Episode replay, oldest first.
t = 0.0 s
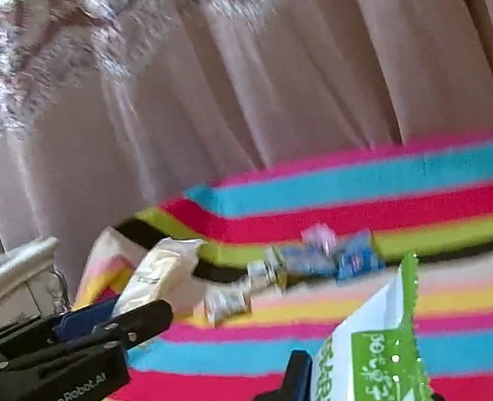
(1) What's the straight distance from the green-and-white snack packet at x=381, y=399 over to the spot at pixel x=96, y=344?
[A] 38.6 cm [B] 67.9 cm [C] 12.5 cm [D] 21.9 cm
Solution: C
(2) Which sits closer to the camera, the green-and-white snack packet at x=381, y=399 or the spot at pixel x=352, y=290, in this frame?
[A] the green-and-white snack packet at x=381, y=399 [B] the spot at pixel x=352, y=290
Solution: A
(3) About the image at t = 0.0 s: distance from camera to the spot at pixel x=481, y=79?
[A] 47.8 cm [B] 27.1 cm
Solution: A
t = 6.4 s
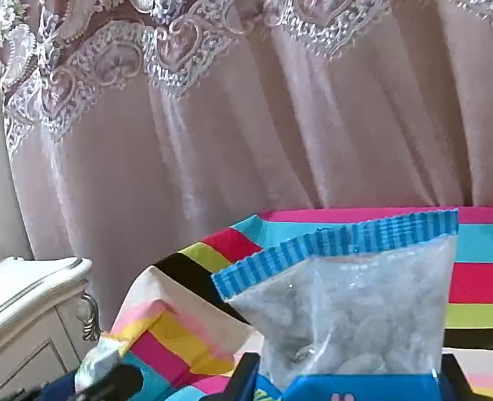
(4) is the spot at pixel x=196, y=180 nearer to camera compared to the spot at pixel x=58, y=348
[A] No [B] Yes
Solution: A
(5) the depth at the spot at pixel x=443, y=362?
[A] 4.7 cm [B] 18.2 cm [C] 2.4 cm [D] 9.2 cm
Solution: D
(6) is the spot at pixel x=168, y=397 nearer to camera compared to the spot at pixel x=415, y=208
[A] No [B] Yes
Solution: B
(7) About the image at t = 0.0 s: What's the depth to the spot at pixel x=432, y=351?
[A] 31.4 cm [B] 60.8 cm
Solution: A
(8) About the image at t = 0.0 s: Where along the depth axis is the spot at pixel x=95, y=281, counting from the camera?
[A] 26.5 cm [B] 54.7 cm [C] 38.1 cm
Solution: B
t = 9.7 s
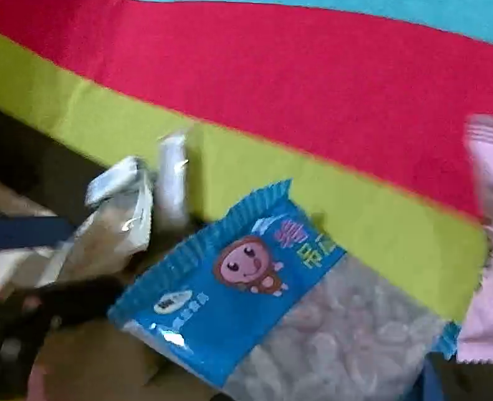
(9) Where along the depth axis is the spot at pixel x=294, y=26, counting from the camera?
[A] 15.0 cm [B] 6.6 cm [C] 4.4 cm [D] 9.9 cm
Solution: A
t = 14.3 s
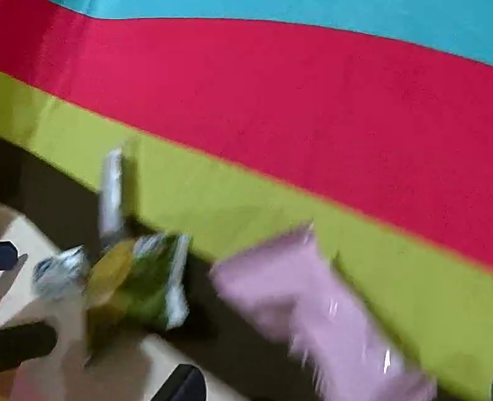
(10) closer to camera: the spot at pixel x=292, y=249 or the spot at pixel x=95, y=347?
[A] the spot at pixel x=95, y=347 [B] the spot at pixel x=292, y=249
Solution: B
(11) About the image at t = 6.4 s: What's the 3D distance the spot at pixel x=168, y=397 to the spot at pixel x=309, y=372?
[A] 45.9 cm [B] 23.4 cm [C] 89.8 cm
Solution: A
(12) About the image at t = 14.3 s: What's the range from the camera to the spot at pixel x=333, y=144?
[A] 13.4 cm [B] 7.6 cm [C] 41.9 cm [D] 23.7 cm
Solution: A
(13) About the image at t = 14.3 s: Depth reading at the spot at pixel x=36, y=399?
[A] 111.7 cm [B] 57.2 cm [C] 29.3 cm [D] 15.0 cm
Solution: D
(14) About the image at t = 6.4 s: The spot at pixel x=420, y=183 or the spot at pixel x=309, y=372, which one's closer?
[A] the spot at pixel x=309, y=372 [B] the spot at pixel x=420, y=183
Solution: A
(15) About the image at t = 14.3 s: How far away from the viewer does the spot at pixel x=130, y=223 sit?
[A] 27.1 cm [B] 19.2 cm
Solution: B
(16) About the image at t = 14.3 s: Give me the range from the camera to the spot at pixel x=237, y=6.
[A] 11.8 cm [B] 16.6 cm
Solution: B
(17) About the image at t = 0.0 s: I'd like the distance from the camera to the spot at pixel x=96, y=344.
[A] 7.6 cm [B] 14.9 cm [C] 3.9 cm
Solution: B
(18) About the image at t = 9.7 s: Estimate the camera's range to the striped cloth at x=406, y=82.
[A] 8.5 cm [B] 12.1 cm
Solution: B
